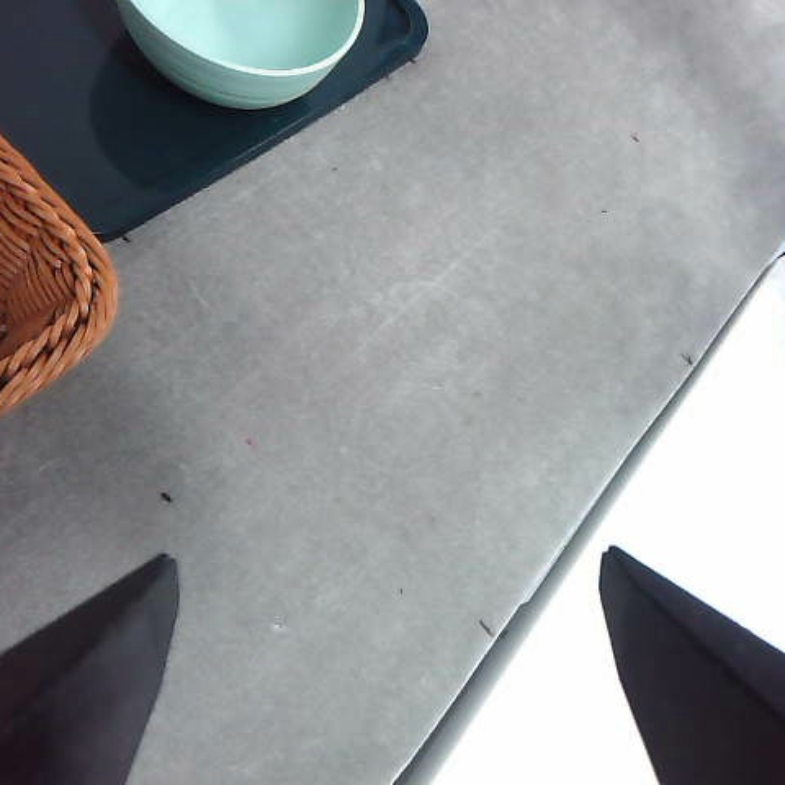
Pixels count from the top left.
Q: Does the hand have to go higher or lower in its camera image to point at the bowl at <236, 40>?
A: In the wrist camera image, pointing straight at the bowl requires the gripper to move up.
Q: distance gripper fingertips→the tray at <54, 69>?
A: Measured at the fingertips, my distance to the tray at <54, 69> is 336 millimetres.
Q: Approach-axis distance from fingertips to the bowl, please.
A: Looking down the gripper's axis, the fingertips are behind the bowl by 336 millimetres.
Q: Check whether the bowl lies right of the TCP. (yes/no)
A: no
